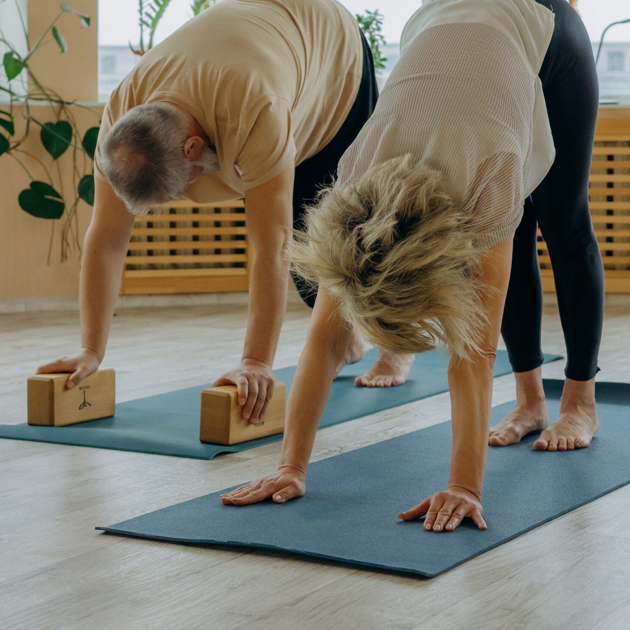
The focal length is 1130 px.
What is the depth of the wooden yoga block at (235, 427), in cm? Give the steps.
Endpoints: (199, 418), (285, 411)
Physical span ≈ 18.4 cm
Span in the image = √((285 - 199)² + (418 - 411)²) = 86 px
Depth = focal length × physical span / span in the image = 1130 × 18.4 / 86 = 241.8 cm
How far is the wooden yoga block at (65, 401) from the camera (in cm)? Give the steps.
Endpoints: (27, 402), (115, 395)
Physical span ≈ 20.4 cm
Span in the image = √((115 - 27)² + (402 - 395)²) = 88 px
Depth = focal length × physical span / span in the image = 1130 × 20.4 / 88 = 262.0 cm
